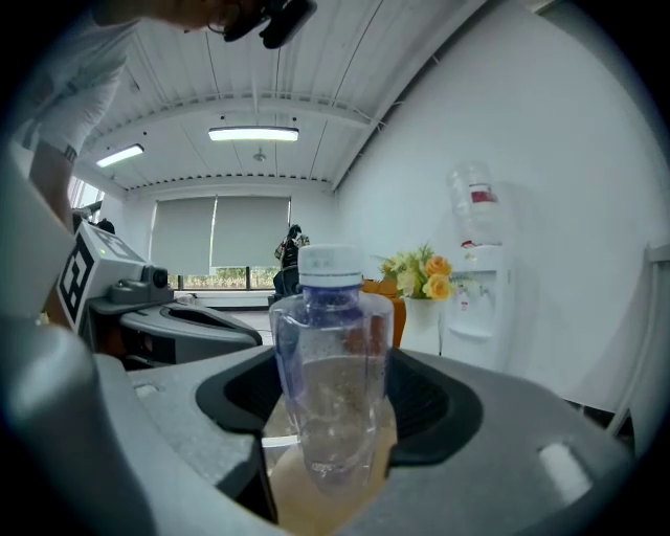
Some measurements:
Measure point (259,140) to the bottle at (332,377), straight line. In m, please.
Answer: 3.23
